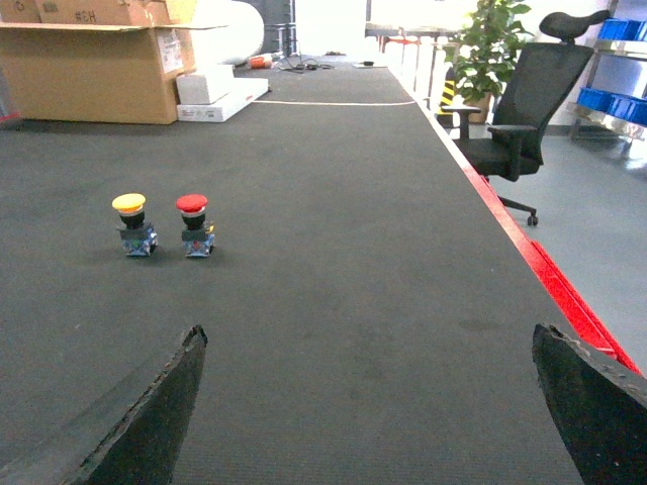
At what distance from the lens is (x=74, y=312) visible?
44.5cm

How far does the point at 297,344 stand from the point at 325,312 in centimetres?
5.7

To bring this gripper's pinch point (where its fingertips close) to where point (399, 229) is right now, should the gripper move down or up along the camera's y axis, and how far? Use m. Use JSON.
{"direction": "up", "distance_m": 0.056}

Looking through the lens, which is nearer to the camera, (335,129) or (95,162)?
(95,162)

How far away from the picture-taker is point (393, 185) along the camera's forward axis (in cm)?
79.8

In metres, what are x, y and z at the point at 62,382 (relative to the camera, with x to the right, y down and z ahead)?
(-0.242, 0.118, 0.364)

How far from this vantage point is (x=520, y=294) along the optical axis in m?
0.490

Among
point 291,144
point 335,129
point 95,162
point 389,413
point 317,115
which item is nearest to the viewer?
point 389,413

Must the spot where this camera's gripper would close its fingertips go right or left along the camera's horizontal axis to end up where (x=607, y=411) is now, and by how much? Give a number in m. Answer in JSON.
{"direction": "right", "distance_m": 0.044}

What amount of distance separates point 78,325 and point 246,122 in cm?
88.3

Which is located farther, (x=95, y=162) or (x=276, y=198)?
(x=95, y=162)

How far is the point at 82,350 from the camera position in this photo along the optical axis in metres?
0.398

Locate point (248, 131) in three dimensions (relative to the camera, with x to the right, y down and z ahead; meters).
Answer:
(-0.224, -0.324, 1.098)

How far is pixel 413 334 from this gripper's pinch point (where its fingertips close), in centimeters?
33.8

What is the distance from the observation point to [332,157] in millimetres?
936

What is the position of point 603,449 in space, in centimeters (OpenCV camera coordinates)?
(5.3, 3.8, 7.9)

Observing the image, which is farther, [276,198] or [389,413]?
[276,198]

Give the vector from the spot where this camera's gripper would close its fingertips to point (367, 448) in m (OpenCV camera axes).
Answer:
(0.020, 0.131, 0.215)

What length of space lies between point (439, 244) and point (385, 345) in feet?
0.787

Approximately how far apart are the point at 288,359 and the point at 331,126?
0.888 m

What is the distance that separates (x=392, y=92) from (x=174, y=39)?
85.4 cm

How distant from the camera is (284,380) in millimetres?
370

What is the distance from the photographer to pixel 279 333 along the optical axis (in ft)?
1.383

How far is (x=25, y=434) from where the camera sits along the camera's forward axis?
1.055ft

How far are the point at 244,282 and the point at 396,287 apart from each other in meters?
0.187

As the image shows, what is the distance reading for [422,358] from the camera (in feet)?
1.297

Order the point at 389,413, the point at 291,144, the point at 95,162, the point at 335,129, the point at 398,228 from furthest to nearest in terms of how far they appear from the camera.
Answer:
the point at 335,129
the point at 291,144
the point at 95,162
the point at 398,228
the point at 389,413
